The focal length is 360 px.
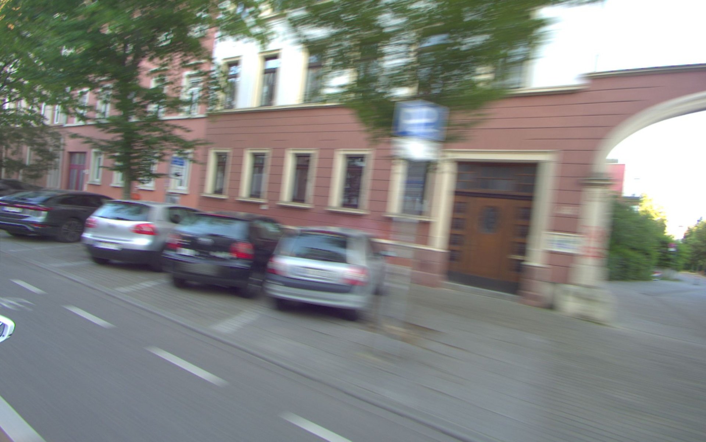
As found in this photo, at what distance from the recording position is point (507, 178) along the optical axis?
956 centimetres

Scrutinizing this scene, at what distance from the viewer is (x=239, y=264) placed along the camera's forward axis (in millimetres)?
6151

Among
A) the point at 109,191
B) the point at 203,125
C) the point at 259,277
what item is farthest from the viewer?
the point at 109,191

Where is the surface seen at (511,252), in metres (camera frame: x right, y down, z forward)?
(4.07, 0.55, 9.41)

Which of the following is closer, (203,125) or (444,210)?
(444,210)

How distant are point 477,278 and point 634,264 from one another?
793 inches

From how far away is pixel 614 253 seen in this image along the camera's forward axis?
886 inches

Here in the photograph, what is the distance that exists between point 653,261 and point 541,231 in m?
22.6

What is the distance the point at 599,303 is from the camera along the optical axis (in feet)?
26.0

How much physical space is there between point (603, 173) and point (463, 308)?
4359 mm

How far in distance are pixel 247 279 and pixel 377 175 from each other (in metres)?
6.09

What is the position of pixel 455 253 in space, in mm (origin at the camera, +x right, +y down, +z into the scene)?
(2828, 593, 10130)

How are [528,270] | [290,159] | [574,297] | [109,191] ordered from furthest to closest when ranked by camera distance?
1. [109,191]
2. [290,159]
3. [528,270]
4. [574,297]

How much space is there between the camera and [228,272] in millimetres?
6121

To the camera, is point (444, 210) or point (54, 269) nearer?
point (54, 269)

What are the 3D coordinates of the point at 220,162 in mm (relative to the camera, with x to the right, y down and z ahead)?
(-5750, -2825, 15573)

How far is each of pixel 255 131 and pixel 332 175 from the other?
4.14 m

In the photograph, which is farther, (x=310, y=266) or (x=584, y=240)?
(x=584, y=240)

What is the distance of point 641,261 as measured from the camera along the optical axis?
79.0ft

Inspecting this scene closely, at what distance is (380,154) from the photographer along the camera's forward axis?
440 inches

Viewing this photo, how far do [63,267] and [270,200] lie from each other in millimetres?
6846

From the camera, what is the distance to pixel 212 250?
623cm

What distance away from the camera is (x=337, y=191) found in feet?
39.2
